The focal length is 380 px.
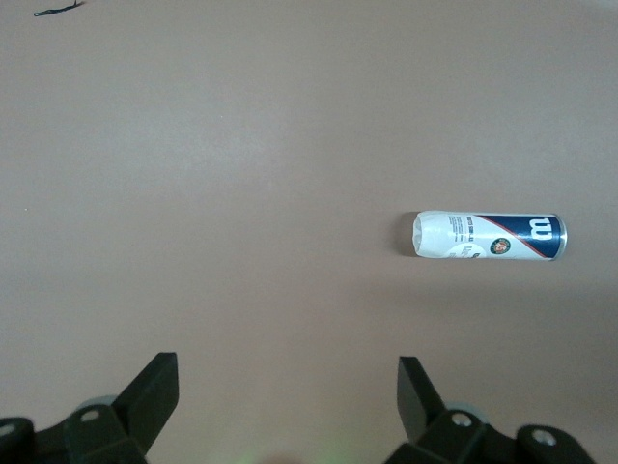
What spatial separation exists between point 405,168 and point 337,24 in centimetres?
25.4

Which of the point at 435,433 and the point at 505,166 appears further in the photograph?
the point at 505,166

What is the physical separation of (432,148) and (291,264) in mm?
305

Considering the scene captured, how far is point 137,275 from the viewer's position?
2.164ft

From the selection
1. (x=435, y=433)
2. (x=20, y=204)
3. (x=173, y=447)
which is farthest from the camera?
(x=173, y=447)

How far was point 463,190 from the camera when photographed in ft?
2.04

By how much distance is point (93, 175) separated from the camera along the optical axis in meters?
0.64

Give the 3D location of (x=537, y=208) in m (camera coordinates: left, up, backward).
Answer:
(-0.377, 0.046, -0.621)

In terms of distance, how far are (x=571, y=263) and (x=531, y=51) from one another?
354 millimetres

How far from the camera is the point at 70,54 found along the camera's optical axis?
24.07 inches

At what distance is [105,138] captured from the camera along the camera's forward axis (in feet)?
2.06

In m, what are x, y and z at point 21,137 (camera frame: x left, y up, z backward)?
(0.495, 0.168, -0.632)

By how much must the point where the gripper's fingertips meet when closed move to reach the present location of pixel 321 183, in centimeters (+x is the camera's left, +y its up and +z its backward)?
(-2.5, 15.1, -46.3)

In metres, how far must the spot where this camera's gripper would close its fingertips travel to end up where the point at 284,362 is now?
0.54

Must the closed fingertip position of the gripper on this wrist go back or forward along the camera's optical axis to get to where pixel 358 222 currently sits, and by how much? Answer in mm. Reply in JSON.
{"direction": "forward", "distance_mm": 470}

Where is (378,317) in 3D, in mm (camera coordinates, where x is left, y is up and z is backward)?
(-115, -142, -655)

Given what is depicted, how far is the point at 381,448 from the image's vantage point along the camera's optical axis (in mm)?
689

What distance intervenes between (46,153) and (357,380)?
0.67 meters

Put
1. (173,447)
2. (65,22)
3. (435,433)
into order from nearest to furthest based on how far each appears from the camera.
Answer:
(435,433)
(65,22)
(173,447)

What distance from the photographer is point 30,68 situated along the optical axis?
2.022 ft

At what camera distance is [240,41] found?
60.0cm

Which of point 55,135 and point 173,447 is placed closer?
point 55,135

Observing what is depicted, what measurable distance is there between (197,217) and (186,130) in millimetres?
144

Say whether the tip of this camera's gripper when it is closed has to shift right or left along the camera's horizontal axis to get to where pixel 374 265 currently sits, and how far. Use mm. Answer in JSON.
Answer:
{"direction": "right", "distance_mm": 117}

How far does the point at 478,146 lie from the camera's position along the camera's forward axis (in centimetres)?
61.1

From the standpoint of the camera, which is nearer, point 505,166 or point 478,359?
point 505,166

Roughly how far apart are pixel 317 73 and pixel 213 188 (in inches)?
10.01
